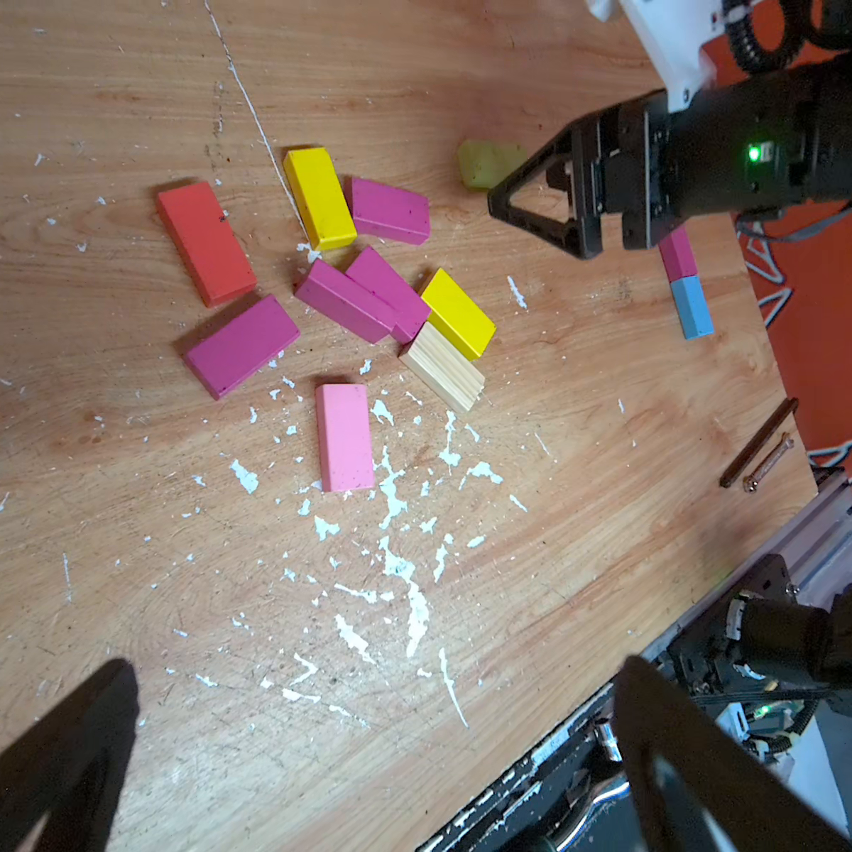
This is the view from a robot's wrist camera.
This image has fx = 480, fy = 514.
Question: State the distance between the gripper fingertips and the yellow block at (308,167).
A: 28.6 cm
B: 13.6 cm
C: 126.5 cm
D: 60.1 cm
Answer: A

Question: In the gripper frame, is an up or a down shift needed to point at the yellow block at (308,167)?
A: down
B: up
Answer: B

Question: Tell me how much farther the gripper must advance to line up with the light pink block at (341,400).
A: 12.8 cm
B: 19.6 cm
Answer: B

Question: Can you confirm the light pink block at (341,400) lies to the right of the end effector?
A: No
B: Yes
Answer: A

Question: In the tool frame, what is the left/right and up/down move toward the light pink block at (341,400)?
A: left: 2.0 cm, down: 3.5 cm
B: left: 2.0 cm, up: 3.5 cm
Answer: A

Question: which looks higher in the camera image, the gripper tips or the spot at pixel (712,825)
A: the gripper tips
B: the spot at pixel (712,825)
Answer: A

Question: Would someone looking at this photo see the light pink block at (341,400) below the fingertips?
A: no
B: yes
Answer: A

